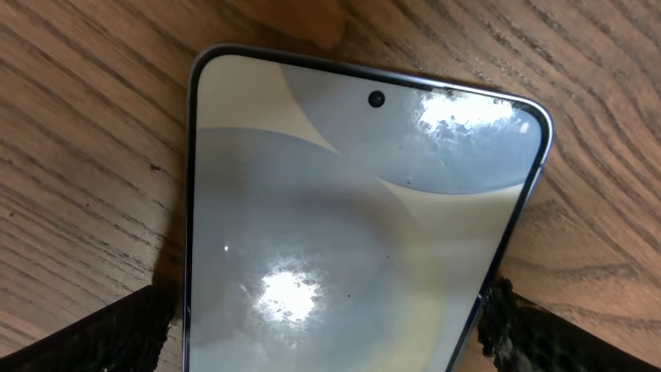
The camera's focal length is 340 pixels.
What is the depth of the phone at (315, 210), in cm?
8.7
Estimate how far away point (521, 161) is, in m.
0.08
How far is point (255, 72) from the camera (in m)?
0.07
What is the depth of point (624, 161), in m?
0.08
